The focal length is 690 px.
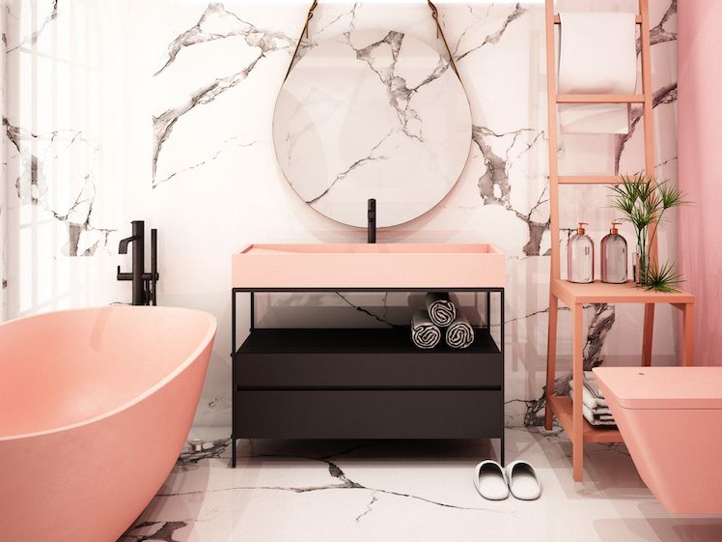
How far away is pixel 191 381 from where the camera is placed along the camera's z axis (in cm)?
207

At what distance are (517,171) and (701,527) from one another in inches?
60.9

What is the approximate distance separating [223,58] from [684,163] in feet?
6.58

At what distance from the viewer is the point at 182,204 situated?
3.05 m

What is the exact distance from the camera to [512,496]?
7.83 ft

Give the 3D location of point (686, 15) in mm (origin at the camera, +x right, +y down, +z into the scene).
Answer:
(1335, -1044, 2775)

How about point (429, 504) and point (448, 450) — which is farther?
point (448, 450)

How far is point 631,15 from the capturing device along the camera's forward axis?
106 inches

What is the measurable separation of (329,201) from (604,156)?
120cm

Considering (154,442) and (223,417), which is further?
(223,417)

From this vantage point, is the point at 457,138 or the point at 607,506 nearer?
the point at 607,506

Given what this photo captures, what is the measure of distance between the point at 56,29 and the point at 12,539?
7.34ft

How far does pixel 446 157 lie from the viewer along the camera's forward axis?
9.69ft

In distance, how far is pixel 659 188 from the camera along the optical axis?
9.54 ft

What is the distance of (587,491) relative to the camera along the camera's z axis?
243 centimetres

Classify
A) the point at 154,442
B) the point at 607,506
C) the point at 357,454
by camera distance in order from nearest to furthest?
the point at 154,442, the point at 607,506, the point at 357,454

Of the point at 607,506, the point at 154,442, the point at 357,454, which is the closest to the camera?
the point at 154,442

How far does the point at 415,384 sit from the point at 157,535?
101 cm

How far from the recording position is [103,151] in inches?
120

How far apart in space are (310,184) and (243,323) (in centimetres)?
69

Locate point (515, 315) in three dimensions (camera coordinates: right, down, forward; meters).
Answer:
(0.69, 0.20, 3.03)

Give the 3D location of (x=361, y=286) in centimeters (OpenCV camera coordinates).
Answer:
(0, 6, 255)

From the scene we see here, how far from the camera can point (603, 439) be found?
251 centimetres
